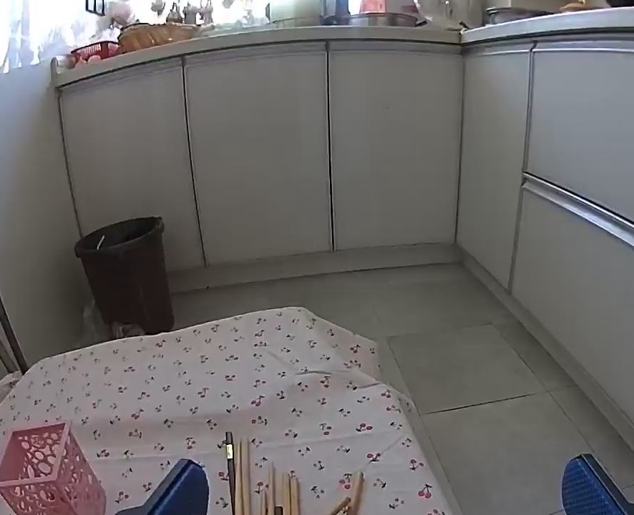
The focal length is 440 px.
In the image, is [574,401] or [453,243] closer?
[574,401]

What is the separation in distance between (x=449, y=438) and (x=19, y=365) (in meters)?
0.880

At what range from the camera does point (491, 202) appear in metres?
1.121

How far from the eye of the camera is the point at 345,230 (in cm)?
136.1

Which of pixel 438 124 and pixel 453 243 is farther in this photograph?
pixel 453 243

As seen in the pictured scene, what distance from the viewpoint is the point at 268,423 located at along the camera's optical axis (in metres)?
0.452

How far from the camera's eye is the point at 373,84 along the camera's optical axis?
1.199 m

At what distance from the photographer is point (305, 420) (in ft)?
1.501

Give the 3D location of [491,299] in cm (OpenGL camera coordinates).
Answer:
(50.4, -11.3, -120.9)

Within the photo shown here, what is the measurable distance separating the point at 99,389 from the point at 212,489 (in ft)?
0.819

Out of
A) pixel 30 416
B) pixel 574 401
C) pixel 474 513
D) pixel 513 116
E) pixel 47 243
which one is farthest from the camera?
pixel 47 243

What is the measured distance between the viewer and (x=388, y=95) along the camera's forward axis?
1.213m

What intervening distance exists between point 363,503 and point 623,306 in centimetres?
57.3

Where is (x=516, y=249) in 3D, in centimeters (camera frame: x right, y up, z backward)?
(48.4, 3.1, -100.8)

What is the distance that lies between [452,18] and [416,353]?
1.287m

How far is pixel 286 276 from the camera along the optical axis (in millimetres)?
1407

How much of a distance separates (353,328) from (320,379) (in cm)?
61.4

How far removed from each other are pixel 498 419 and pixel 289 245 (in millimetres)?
820

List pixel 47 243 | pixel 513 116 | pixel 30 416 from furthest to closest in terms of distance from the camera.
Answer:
pixel 47 243 → pixel 513 116 → pixel 30 416

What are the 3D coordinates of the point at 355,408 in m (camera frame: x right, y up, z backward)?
(0.041, -0.167, -0.467)

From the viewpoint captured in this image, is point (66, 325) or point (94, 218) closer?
point (66, 325)

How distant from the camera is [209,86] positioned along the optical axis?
1.158 meters

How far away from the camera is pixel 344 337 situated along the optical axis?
64.8cm
